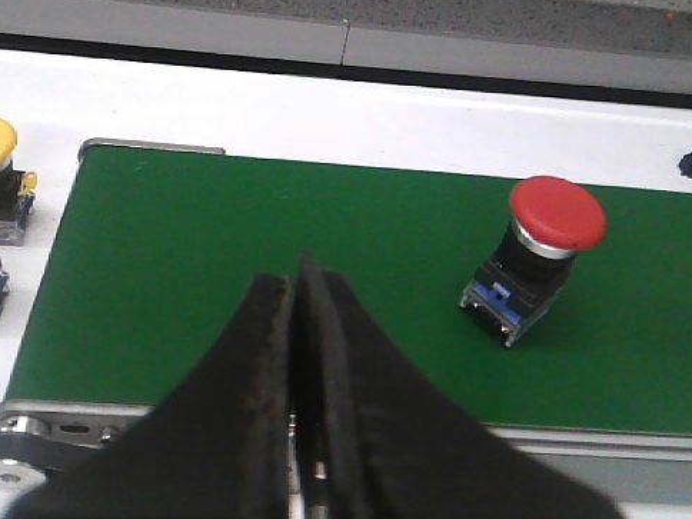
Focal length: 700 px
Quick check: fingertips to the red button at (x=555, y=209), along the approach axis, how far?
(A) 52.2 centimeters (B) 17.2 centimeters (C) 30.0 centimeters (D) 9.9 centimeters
B
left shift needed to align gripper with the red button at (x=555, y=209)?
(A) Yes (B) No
B
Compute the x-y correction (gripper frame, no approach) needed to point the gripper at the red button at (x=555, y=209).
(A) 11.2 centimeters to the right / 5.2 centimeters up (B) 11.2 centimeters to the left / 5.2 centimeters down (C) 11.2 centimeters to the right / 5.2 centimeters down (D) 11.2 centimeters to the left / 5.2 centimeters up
C
